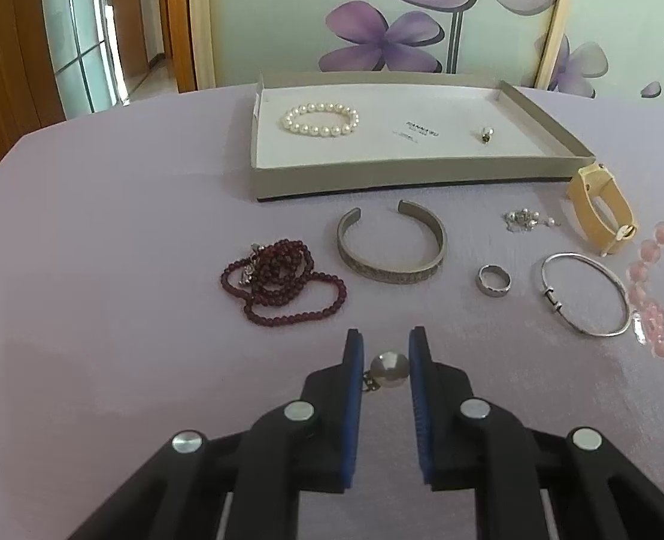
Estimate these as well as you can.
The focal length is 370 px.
pixel (x=631, y=137) further than 28 centimetres from cam
Answer:
Yes.
What distance separates pixel (x=631, y=137) from pixel (x=333, y=299)? Roughly is fine.
Answer:
~50 centimetres
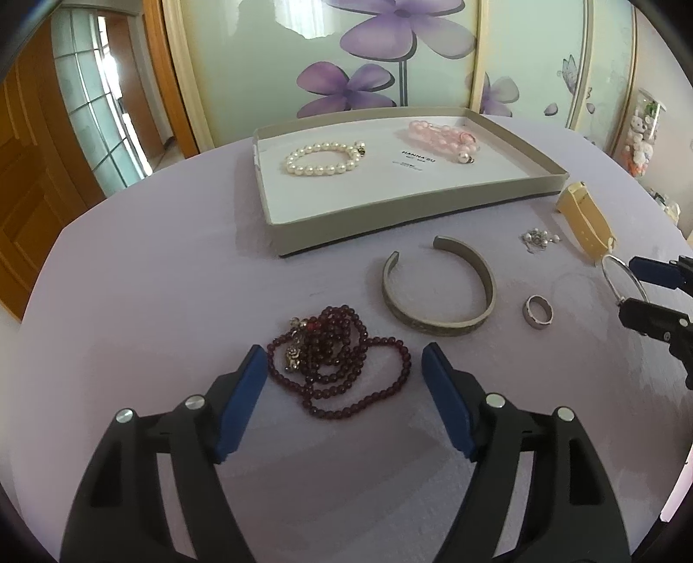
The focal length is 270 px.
pixel (x=349, y=470) further than 21 centimetres from cam
Answer:
No.
What distance separates pixel (x=141, y=333) from pixel (x=349, y=470)? Roughly is fine.
Answer:
~15 centimetres
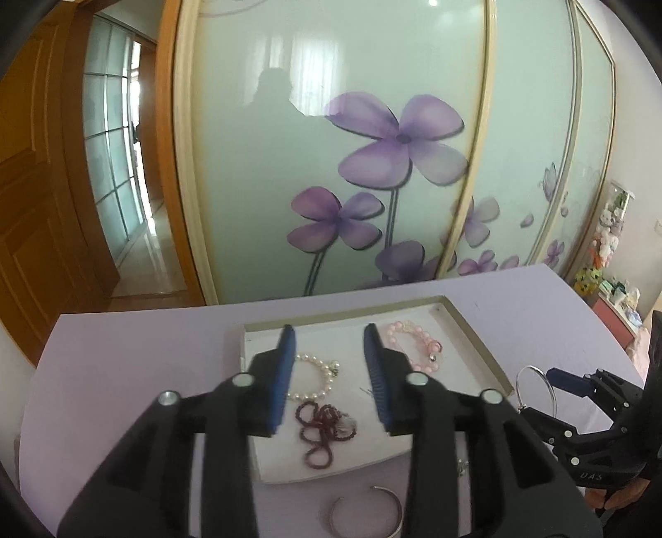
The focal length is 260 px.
pixel (x=363, y=313) further than 49 centimetres from cam
Answer:
No.
What distance separates pixel (x=250, y=176) from pixel (x=157, y=238)? Roughly is fine.
Answer:
~201 centimetres
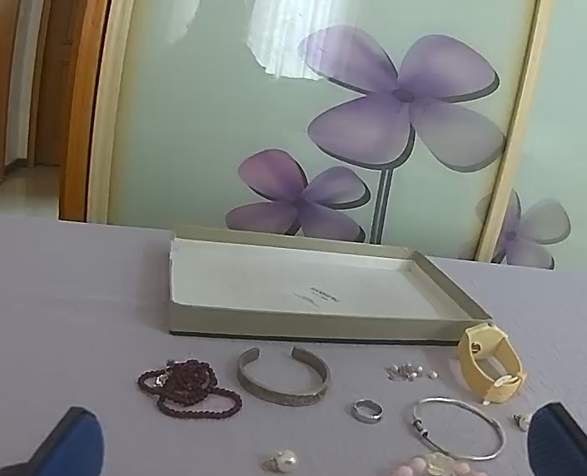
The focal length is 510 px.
pixel (x=436, y=163) further than 150 centimetres from cam
Answer:
No.
What distance separates pixel (x=323, y=465) from pixel (x=292, y=206)? Roughly is fine.
Answer:
~74 centimetres
